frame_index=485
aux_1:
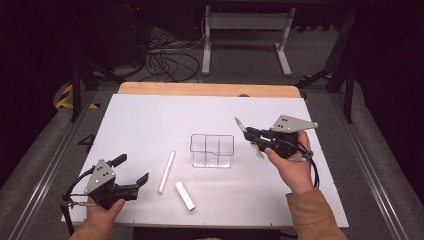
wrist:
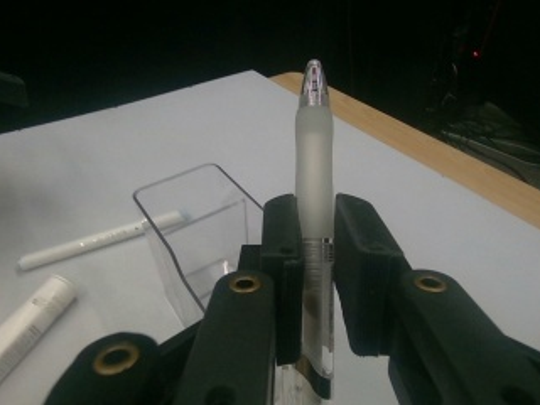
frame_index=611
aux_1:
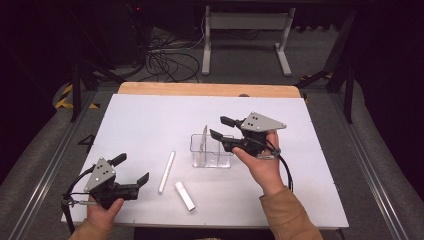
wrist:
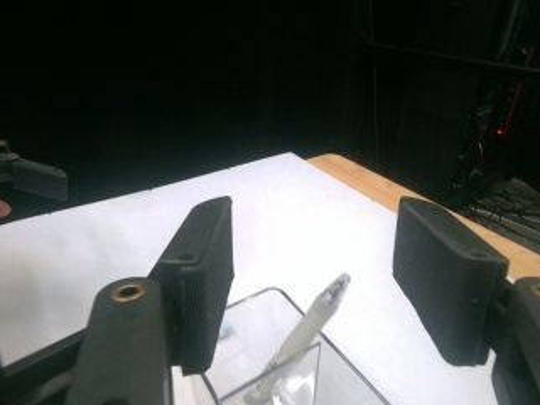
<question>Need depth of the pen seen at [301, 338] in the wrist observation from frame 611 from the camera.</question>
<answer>about 184mm</answer>
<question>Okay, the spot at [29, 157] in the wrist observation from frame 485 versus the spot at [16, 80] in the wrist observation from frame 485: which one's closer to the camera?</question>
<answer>the spot at [16, 80] in the wrist observation from frame 485</answer>
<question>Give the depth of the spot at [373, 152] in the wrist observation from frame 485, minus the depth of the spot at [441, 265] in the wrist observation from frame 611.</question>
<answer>385mm</answer>
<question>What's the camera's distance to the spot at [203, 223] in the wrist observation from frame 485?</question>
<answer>about 232mm</answer>
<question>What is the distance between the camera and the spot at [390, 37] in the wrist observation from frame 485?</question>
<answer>about 1437mm</answer>
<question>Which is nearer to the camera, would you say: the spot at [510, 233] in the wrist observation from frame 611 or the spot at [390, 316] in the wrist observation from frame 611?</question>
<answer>the spot at [390, 316] in the wrist observation from frame 611</answer>
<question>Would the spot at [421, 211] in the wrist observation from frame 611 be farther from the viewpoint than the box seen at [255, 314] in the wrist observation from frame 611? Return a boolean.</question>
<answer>false</answer>
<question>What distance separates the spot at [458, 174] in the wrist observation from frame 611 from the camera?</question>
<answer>about 1769mm</answer>
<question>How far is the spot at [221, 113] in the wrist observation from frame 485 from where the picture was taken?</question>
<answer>about 540mm</answer>
